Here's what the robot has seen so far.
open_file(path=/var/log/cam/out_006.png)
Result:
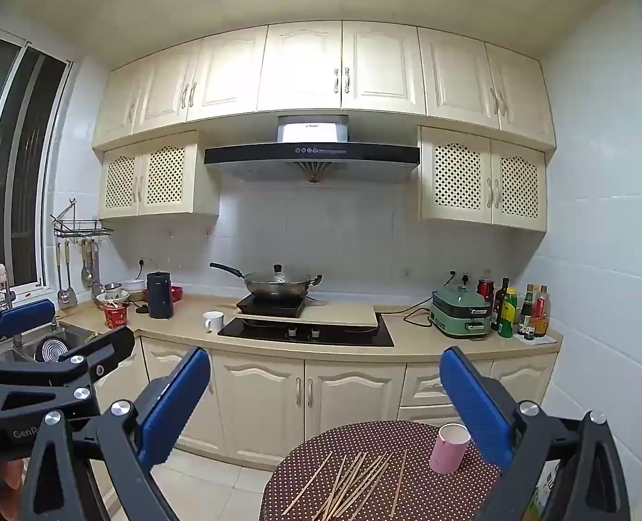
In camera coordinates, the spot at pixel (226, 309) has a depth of 5 ft.
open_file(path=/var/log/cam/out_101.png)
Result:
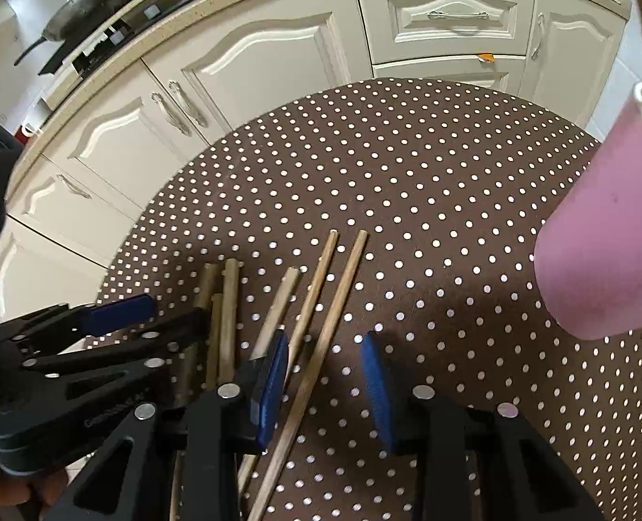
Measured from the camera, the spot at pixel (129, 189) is 2 ft away.
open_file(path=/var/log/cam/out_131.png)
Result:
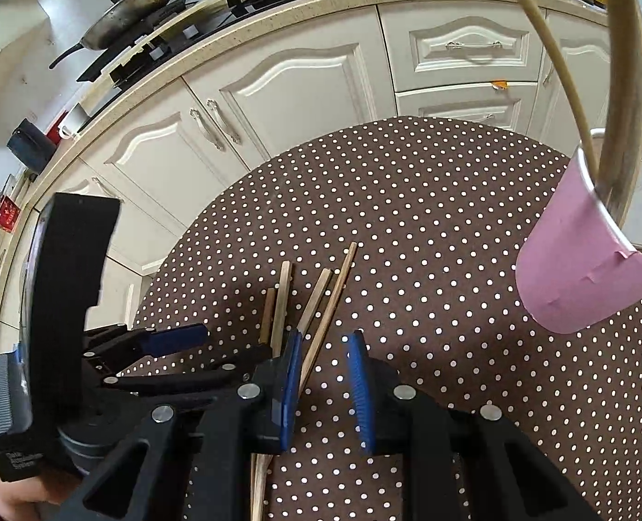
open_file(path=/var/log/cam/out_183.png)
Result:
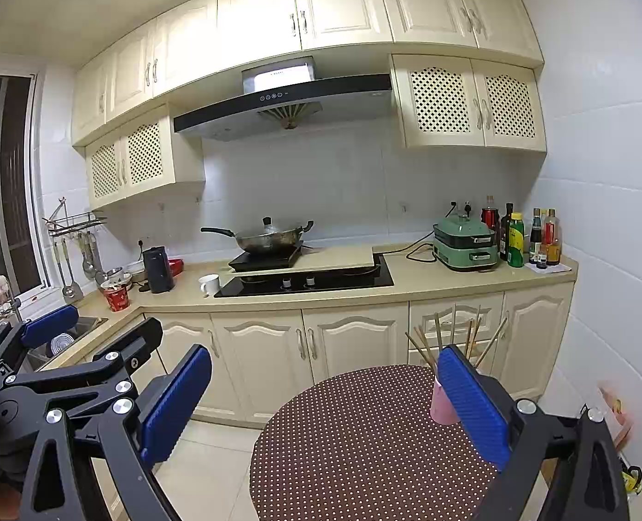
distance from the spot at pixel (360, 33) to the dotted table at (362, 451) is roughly 4 ft
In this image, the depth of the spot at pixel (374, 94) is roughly 3 ft.
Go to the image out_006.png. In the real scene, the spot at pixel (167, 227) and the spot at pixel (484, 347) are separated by 6 ft, point to point.
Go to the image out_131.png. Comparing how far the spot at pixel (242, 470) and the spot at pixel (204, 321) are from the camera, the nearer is the spot at pixel (242, 470).
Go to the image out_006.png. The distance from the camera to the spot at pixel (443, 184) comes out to 4 ft.
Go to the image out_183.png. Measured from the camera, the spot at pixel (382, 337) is 3 ft away.
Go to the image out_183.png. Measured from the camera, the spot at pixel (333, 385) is 2 ft away.
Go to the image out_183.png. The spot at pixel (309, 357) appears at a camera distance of 4 ft.
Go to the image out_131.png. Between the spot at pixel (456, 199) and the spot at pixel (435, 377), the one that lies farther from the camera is the spot at pixel (456, 199).
